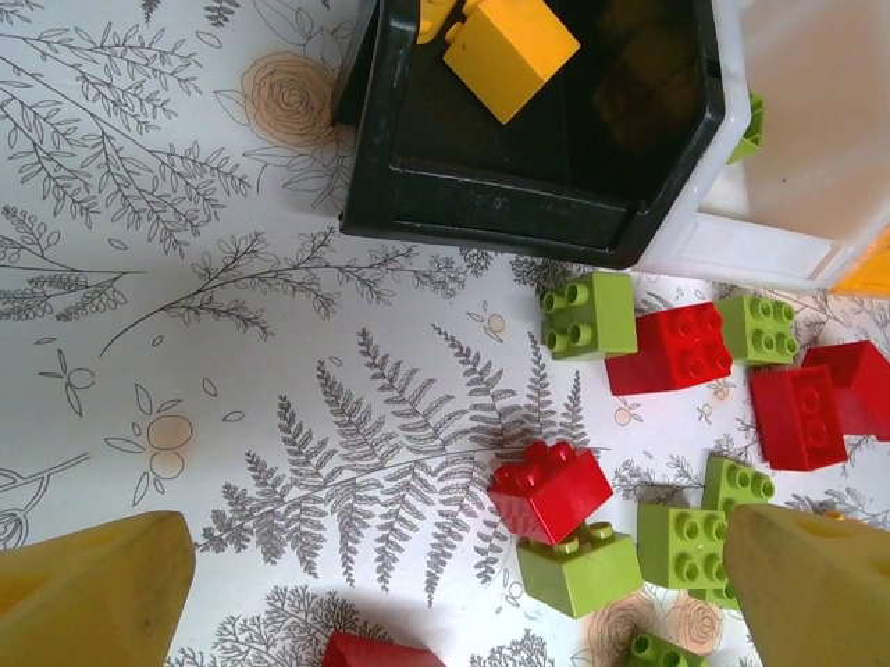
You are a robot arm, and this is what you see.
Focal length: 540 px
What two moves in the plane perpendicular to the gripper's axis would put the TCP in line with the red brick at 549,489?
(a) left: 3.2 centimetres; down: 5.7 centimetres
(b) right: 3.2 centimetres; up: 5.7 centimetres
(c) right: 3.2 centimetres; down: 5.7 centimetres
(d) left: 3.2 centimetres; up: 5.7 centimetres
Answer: c
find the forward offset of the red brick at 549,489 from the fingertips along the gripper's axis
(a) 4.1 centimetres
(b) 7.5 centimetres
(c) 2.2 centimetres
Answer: b
